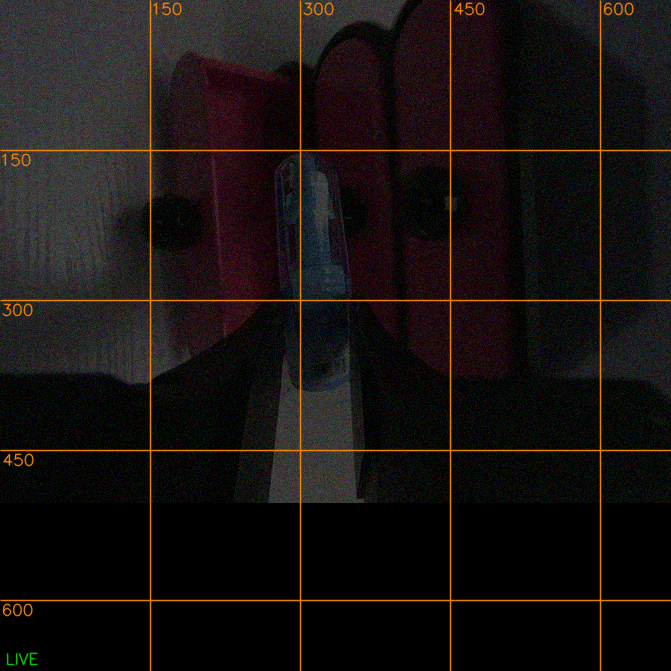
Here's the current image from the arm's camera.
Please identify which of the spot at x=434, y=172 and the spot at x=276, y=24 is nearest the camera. spot at x=434, y=172
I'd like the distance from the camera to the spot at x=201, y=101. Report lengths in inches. 7.9
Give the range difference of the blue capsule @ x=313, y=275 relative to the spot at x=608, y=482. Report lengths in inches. 4.5
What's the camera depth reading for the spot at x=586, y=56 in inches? 7.5
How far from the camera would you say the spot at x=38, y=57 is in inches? 7.8
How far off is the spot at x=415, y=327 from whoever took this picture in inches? 7.5
